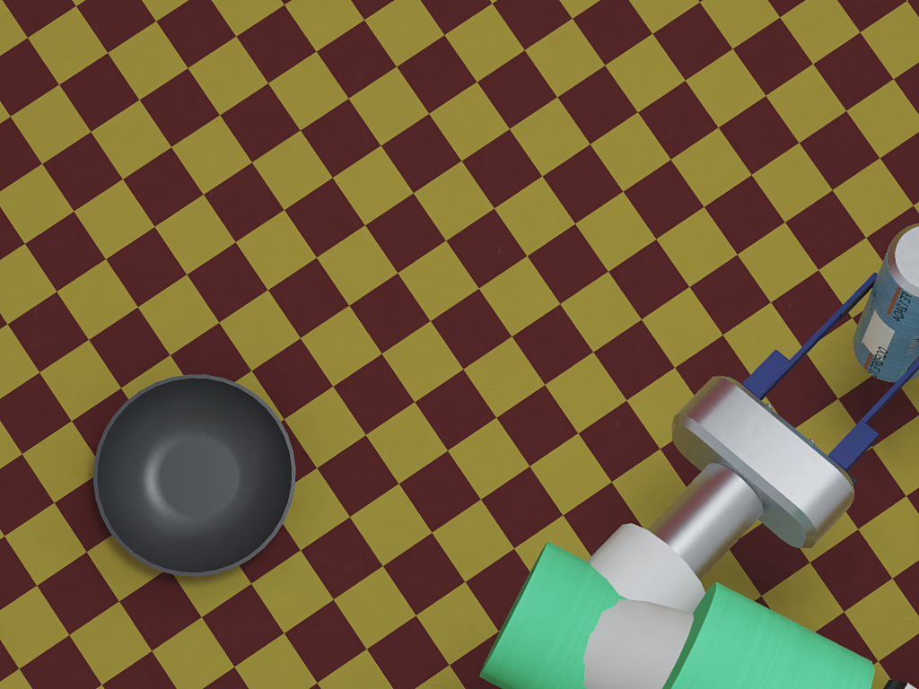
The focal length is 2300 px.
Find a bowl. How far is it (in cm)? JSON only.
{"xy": [194, 475], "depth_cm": 180.2}
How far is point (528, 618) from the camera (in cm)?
132.4
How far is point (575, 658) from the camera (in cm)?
132.2
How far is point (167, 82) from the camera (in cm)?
184.2
